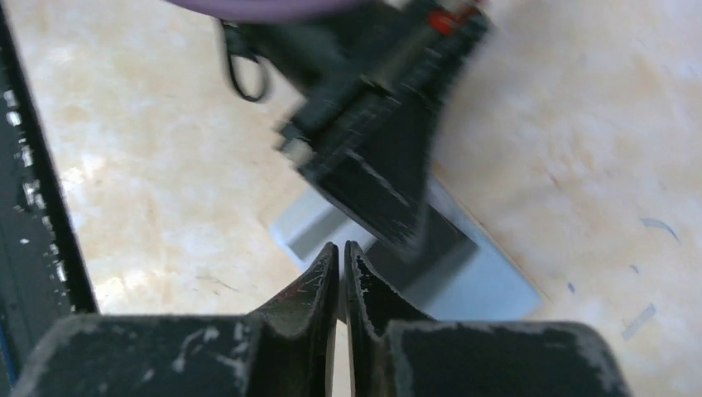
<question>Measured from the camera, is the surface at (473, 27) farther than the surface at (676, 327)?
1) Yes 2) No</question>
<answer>2)</answer>
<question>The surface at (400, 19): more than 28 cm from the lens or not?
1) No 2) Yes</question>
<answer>1)</answer>
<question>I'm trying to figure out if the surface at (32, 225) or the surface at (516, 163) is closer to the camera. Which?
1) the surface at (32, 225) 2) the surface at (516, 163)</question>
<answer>2)</answer>
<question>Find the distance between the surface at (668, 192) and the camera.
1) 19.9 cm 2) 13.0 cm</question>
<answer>1)</answer>
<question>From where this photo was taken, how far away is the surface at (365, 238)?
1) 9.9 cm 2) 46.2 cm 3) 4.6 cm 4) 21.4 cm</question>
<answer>4)</answer>
